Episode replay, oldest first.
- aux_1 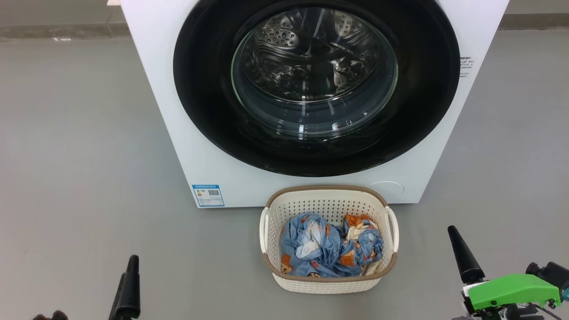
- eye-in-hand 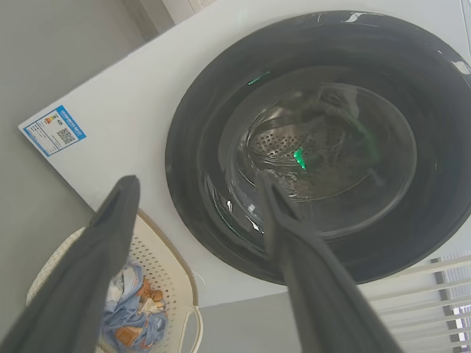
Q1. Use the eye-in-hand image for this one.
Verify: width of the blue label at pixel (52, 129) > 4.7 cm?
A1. yes

